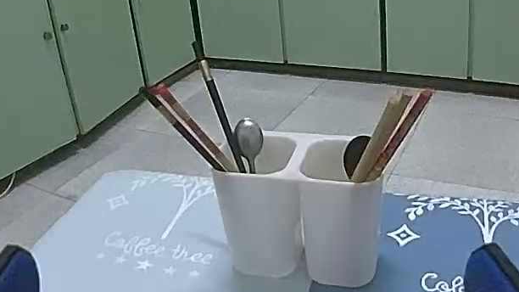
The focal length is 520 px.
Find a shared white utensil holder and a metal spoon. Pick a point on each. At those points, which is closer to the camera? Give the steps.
Shared white utensil holder: at (300, 204), depth ≈ 43.8 cm
Metal spoon: at (248, 131), depth ≈ 49.0 cm
Compare the depths: 43.8 < 49.0
Closer to the camera: shared white utensil holder
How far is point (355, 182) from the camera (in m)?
0.41
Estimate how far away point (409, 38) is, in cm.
202.9
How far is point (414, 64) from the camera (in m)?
2.06
